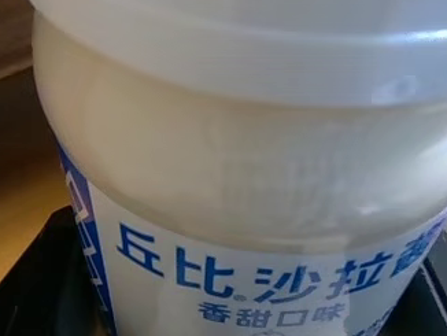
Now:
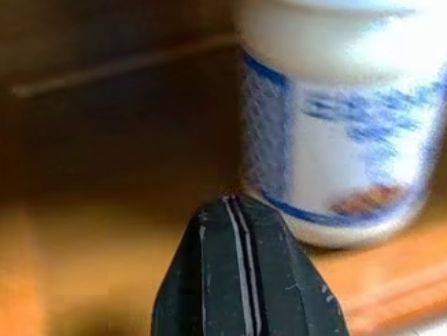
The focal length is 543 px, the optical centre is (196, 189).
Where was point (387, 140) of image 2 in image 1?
moved
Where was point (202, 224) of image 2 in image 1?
on the gripper
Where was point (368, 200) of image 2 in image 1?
moved
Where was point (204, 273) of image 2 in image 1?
on the gripper
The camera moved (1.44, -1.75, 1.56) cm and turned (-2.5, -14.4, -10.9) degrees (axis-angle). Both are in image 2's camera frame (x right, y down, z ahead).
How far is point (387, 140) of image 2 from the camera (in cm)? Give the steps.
Match in image 1: it moved, so can't triangulate
Estimated depth: about 12.6 cm
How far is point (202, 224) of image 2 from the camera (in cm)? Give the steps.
Match in image 1: it moves with the camera, so can't triangulate
Estimated depth: about 9.0 cm
